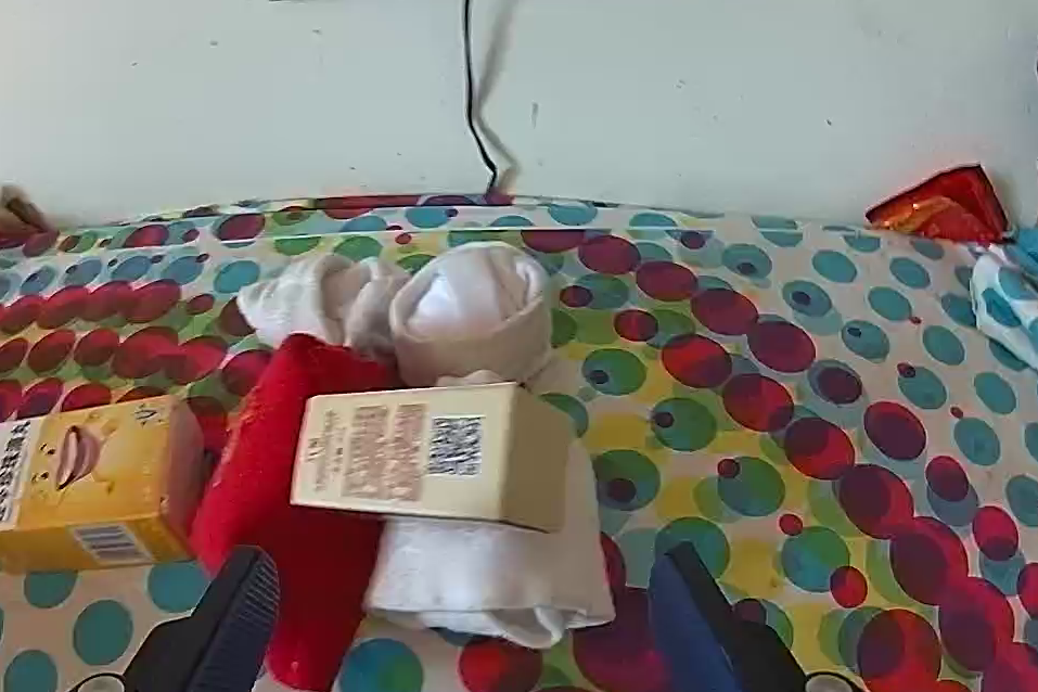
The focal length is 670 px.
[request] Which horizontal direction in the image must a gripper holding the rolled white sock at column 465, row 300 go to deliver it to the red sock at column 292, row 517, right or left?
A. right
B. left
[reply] B
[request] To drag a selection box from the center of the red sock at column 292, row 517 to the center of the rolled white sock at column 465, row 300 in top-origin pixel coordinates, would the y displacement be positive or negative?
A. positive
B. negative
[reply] B
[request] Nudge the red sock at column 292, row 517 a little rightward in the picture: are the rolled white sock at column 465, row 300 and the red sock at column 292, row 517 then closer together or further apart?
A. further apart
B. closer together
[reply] B
